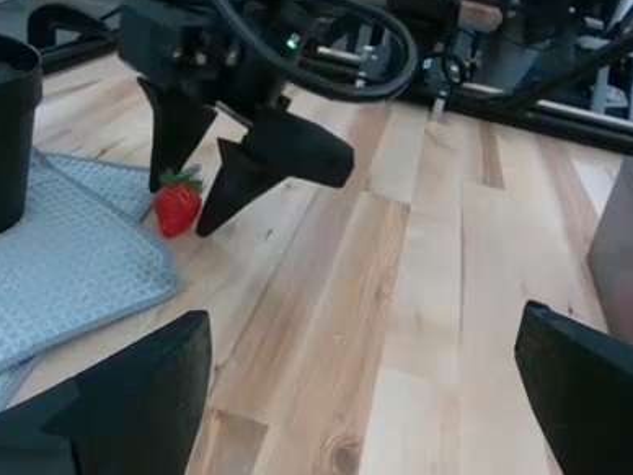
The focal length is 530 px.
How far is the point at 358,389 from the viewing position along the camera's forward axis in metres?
0.279

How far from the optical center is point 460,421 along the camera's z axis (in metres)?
0.272

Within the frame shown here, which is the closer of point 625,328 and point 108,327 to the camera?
point 108,327

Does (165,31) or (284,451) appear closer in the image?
(284,451)

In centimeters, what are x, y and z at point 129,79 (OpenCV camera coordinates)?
(-21.7, -18.4, 61.0)

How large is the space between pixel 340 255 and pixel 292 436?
160mm

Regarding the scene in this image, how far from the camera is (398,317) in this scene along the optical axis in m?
0.335

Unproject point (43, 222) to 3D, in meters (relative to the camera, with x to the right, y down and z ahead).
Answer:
(-0.179, -0.010, 0.342)

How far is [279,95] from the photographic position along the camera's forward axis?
0.324m

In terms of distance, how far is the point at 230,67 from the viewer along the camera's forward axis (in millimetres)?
297

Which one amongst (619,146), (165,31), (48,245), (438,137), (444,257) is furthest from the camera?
(619,146)

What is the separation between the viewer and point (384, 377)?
0.947 ft

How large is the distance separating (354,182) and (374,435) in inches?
10.77

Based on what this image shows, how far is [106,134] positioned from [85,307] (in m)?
0.241

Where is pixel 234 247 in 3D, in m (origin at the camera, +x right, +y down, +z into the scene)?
(-0.057, 0.007, 0.366)

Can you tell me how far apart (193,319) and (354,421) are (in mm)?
183

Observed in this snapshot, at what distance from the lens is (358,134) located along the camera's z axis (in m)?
0.590

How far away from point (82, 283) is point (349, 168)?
16.6 cm

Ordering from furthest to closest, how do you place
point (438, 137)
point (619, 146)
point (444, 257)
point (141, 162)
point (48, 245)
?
point (619, 146) → point (438, 137) → point (141, 162) → point (444, 257) → point (48, 245)

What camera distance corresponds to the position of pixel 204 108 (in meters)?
0.369

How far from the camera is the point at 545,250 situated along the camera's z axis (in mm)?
444

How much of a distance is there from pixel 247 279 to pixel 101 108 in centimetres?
29.4

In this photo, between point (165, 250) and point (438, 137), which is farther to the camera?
point (438, 137)
